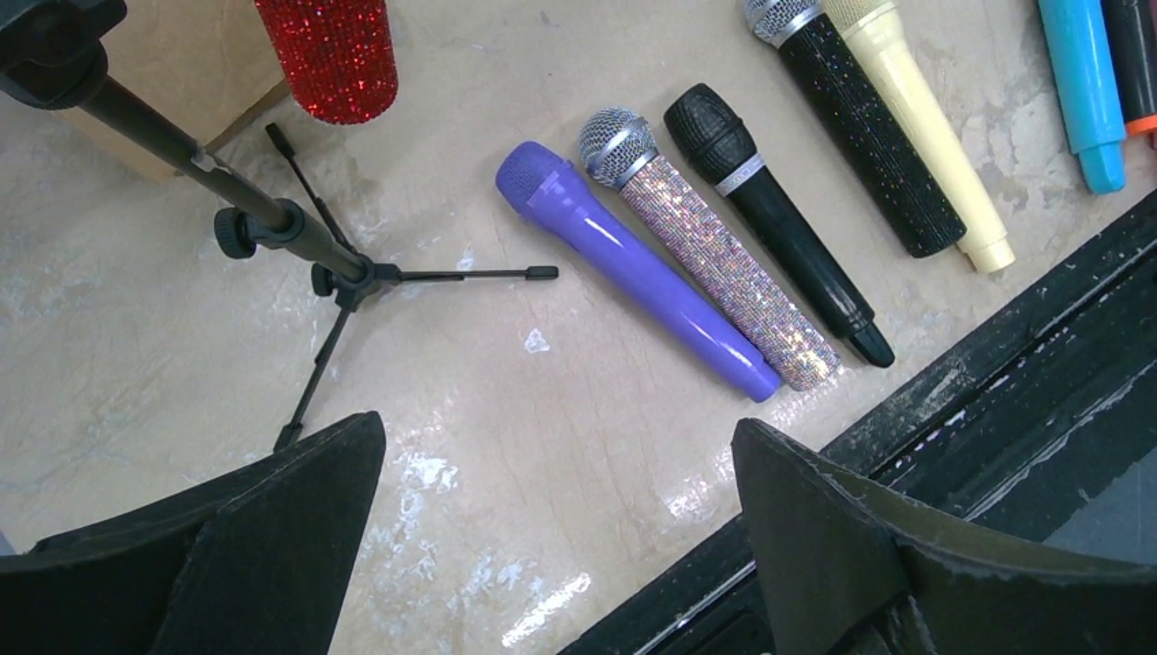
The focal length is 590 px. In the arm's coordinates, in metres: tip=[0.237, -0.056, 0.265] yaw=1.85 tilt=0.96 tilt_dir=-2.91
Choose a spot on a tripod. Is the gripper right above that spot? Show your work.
Tripod: at (53, 60)
Where the gripper would land: (541, 411)
Error right in the image ≈ -0.104 m
Error up in the image ≈ 0.072 m
Image right, in the arm's axes = (cos(yaw), sin(yaw)) = (cos(1.85), sin(1.85)) = (-0.276, 0.961)
Image up, in the arm's axes = (-sin(yaw), cos(yaw)) = (-0.961, -0.276)
Move = error right · image right + error up · image up = -0.104 · (-0.276, 0.961) + 0.072 · (-0.961, -0.276) = (-0.040, -0.120) m
Goal = tip + move = (0.237, -0.056) + (-0.040, -0.120) = (0.197, -0.176) m
Length of the move = √((-0.040)² + (-0.120)²) = 0.126 m
Lined up (within 0.02 m)? 0.126 ≥ 0.02, so no
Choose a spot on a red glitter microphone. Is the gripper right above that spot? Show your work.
Red glitter microphone: at (326, 33)
Where the gripper would land: (541, 411)
Error right in the image ≈ -0.074 m
Error up in the image ≈ 0.120 m
Image right, in the arm's axes = (cos(yaw), sin(yaw)) = (cos(1.85), sin(1.85)) = (-0.276, 0.961)
Image up, in the arm's axes = (-sin(yaw), cos(yaw)) = (-0.961, -0.276)
Move = error right · image right + error up · image up = -0.074 · (-0.276, 0.961) + 0.120 · (-0.961, -0.276) = (-0.095, -0.104) m
Goal = tip + move = (0.237, -0.056) + (-0.095, -0.104) = (0.142, -0.160) m
Length of the move = √((-0.095)² + (-0.104)²) = 0.141 m
Lined up (within 0.02 m)? 0.141 ≥ 0.02, so no
